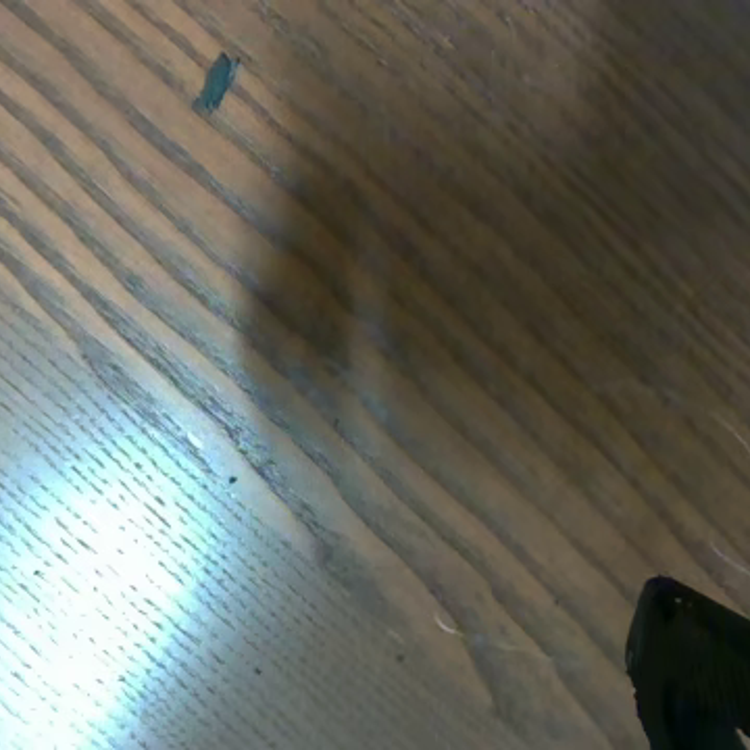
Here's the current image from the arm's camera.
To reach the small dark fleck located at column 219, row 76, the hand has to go left.
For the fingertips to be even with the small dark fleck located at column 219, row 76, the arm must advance 10.8 cm.
